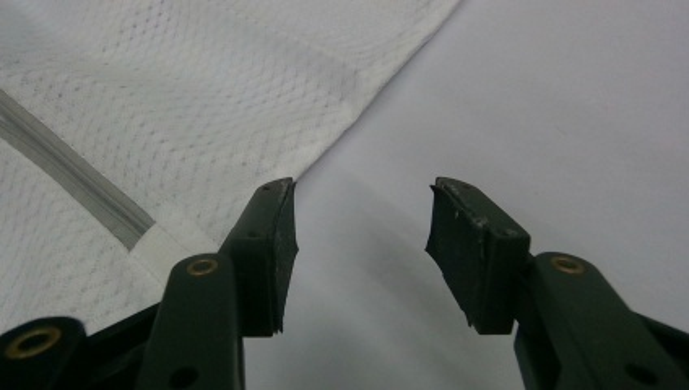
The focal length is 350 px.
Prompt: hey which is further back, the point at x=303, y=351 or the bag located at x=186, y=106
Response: The bag located at x=186, y=106

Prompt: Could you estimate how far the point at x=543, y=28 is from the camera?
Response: 17.9 cm

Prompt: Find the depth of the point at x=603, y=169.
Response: 14.8 cm

